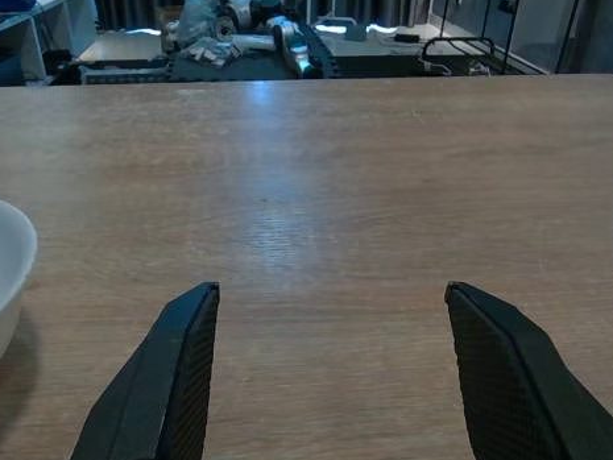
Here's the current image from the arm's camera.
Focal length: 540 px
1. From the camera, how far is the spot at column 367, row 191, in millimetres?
362 mm
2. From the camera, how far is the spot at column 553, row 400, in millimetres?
72 mm
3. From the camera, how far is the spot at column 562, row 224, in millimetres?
326 mm
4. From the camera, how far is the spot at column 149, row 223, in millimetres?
317 mm
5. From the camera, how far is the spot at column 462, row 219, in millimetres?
329 mm
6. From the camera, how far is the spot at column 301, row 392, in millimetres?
202 mm
